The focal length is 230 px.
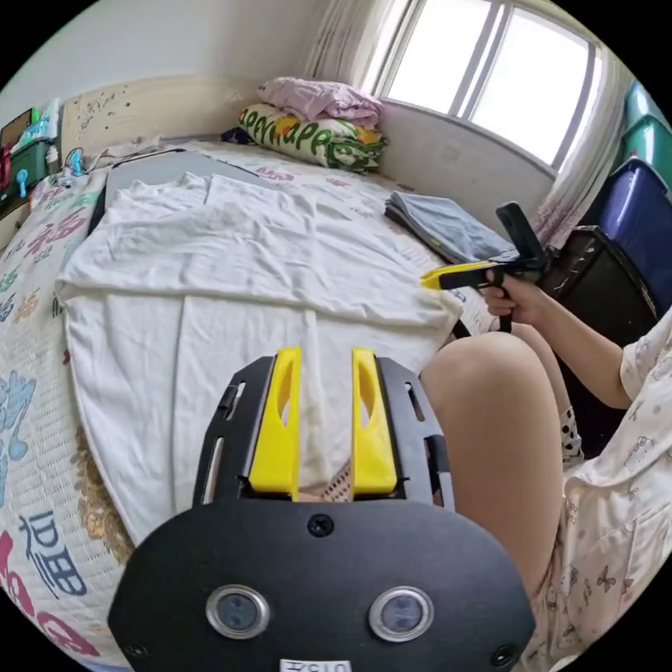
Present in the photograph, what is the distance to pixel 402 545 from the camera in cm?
4.0

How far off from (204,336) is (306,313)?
0.529 ft

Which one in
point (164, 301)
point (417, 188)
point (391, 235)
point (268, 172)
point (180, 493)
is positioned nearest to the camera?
point (180, 493)

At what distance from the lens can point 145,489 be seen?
16.4cm

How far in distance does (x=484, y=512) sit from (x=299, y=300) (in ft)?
1.285

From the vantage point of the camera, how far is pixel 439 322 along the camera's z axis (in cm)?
49.4

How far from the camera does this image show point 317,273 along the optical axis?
1.428 ft

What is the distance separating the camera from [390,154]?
186.8 centimetres

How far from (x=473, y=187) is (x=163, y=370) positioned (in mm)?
2322

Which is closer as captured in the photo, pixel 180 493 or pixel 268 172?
pixel 180 493

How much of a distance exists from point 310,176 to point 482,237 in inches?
41.29

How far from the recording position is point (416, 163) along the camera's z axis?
5.774 ft

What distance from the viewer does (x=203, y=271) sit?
1.167 feet

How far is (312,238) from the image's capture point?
516 millimetres

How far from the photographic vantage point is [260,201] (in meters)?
0.653

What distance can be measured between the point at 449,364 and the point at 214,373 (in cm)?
30.3

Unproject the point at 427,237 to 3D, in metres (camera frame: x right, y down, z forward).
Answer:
(0.375, -0.402, 0.860)

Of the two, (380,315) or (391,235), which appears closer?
(380,315)

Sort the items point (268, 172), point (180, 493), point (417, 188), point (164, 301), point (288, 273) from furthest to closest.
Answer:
1. point (417, 188)
2. point (268, 172)
3. point (288, 273)
4. point (164, 301)
5. point (180, 493)

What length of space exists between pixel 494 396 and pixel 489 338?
0.080 meters

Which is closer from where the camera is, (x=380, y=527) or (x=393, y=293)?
(x=380, y=527)

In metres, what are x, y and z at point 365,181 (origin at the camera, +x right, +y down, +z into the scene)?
(0.246, -1.222, 1.603)

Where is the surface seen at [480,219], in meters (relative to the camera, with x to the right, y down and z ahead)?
(1.243, -1.000, 1.620)
